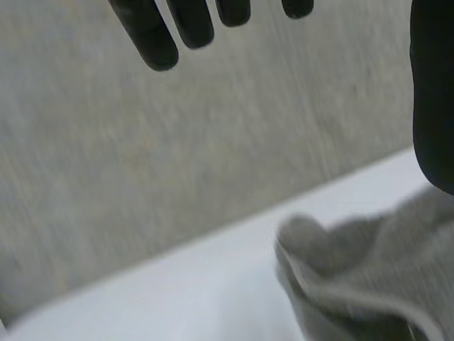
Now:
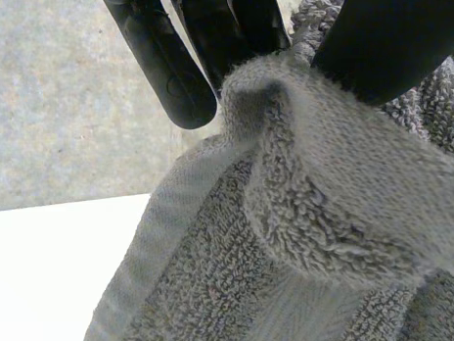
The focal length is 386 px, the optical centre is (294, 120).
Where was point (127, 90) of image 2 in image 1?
[246, 93]
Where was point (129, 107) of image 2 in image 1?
[254, 110]
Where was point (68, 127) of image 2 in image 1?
[204, 150]
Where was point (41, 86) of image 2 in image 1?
[166, 117]
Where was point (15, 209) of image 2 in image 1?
[184, 245]
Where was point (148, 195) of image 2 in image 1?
[303, 196]
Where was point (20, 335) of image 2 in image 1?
out of view
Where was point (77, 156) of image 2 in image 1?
[222, 177]
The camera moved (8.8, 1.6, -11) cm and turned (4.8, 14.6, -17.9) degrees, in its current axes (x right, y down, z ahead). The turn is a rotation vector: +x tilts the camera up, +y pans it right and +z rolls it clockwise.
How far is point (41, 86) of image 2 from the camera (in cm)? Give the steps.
Match in image 1: (166, 117)
Lens distortion: small
Without the rotation = (166, 117) rotated by (-4.8, -14.6, 17.9) degrees = (49, 90)
Shift in x = 49 - 41 = 8 px, too small to triangulate
Estimated depth: about 66.4 cm
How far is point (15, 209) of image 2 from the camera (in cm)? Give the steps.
Match in image 1: (184, 245)
Lens distortion: small
Without the rotation = (184, 245) rotated by (-4.8, -14.6, 17.9) degrees = (16, 237)
Shift in y = 237 - 209 = 28 px
Pixels from centre = 237 - 120 = 117 px
Depth = (focal length * move down - pixels from centre * move ahead) / shift = (386 * 1.6 - 117 * (-11)) / 28 = (617.6 - (-1287)) / 28 = 1904.6 / 28 = 68.0 cm
